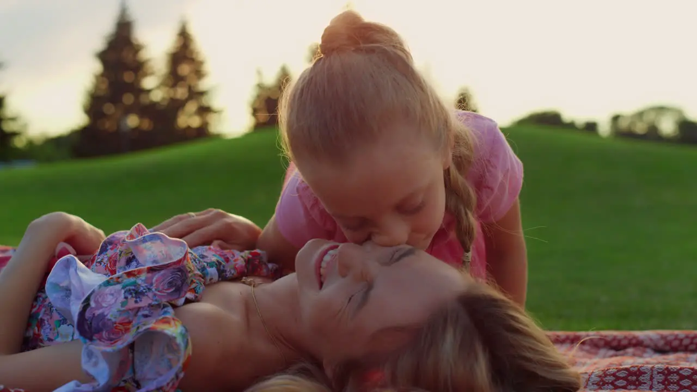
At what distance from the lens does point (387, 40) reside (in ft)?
7.82

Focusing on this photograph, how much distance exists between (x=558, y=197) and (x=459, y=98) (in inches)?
520

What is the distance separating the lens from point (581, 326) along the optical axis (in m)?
4.89

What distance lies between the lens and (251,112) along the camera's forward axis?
32.9 metres

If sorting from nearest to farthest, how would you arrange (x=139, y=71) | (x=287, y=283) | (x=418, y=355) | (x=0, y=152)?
1. (x=418, y=355)
2. (x=287, y=283)
3. (x=0, y=152)
4. (x=139, y=71)

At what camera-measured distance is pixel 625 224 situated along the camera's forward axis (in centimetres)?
1259

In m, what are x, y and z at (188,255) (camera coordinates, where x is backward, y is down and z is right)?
(-2.23, 0.19, -0.52)

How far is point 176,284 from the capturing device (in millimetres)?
2086

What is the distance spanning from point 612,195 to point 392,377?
14825mm

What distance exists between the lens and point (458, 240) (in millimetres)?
2676

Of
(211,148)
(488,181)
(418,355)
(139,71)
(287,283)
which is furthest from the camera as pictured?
(139,71)

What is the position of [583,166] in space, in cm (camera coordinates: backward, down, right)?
(-1794, -77, 606)

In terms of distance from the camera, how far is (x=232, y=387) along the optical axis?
2.14 m

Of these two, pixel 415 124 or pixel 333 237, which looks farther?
pixel 333 237

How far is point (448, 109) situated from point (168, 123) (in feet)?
130

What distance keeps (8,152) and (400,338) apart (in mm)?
36935

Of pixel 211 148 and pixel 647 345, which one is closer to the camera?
pixel 647 345

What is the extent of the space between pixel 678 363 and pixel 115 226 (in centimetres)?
1205

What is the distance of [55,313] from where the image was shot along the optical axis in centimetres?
222

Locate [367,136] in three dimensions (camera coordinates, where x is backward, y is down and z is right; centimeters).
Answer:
(-202, -17, 6)

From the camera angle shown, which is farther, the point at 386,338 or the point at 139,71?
the point at 139,71

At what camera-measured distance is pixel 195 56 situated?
42.7 metres

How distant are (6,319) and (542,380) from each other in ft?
5.32
